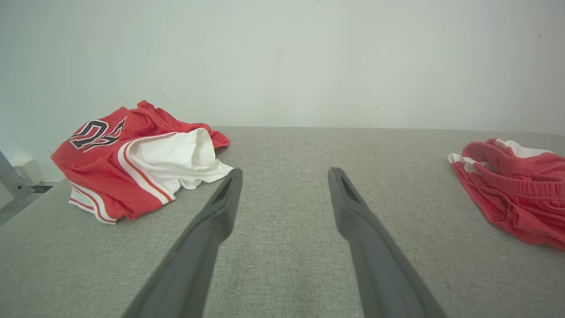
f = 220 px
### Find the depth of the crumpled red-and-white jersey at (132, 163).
Approximately 24.5 centimeters.

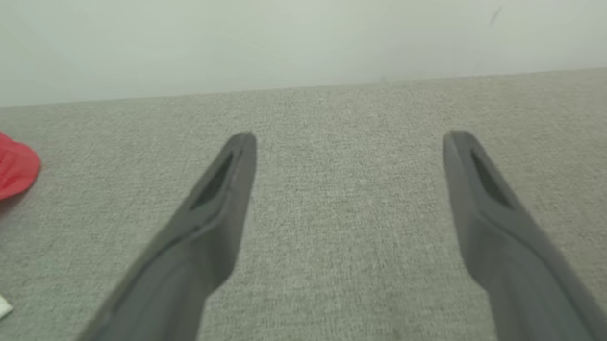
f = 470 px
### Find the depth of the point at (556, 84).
Approximately 31.6 centimeters.

